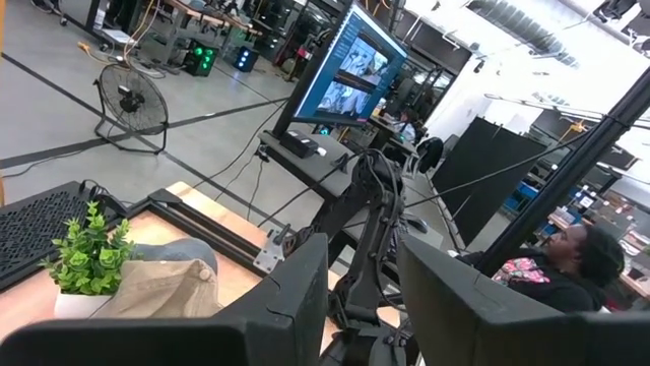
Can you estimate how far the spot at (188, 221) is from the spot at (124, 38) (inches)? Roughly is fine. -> 167 inches
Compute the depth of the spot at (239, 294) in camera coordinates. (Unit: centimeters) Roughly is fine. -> 72 centimeters
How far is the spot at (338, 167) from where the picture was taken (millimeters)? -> 1301 millimeters
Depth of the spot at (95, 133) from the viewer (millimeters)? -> 2432 millimeters
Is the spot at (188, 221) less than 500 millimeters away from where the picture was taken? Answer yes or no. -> No
